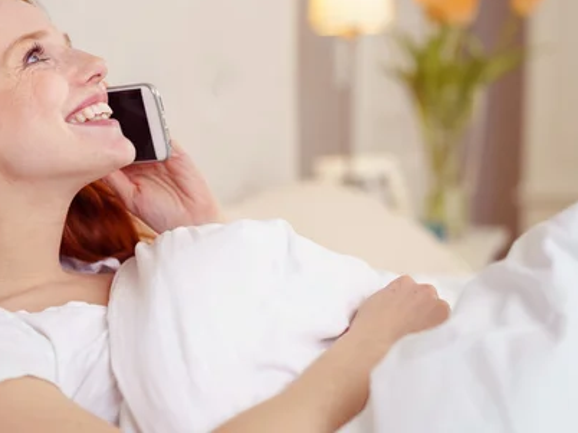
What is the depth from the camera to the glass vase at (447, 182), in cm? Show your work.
Edges: (445, 129), (444, 238)
Actual size across the line of sight ≈ 30.0 cm
Size in the image = √((445 − 444)² + (238 − 129)²) = 109 px
Focal length ≈ 970 px
Depth = focal length × actual size ÷ size in the image = 970 × 30.0 ÷ 109 = 267.0 cm
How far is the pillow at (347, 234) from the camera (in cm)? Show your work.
Edges: (239, 201), (469, 275)
Actual size across the line of sight ≈ 37.3 cm
Size in the image = √((469 − 239)² + (275 − 201)²) = 242 px
Depth = focal length × actual size ÷ size in the image = 970 × 37.3 ÷ 242 = 149.5 cm
